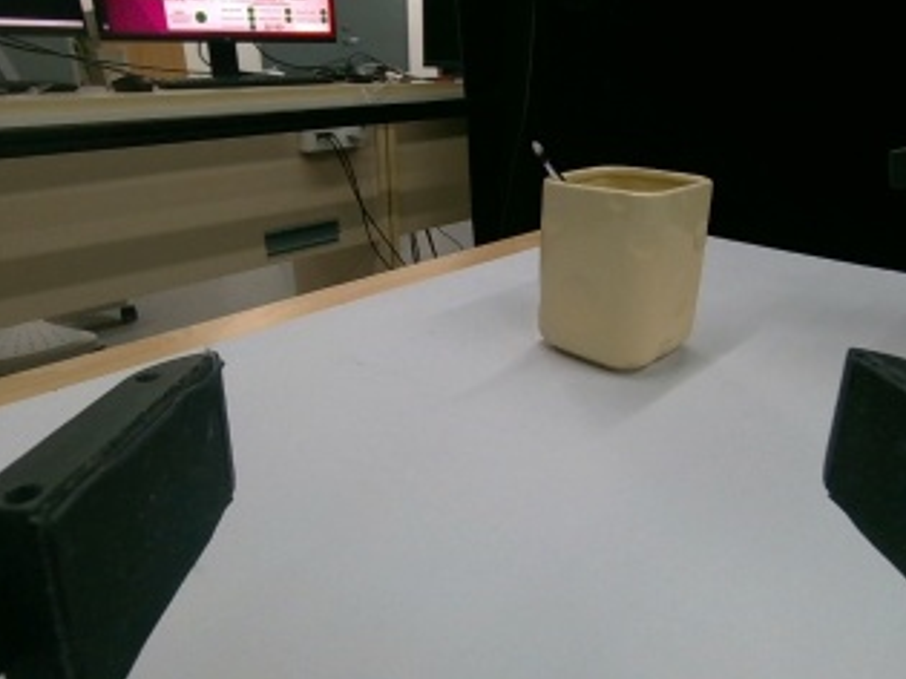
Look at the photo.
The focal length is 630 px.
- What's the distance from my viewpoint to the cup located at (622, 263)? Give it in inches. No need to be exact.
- approx. 14 inches
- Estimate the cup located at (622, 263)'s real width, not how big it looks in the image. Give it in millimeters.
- approx. 95 millimeters
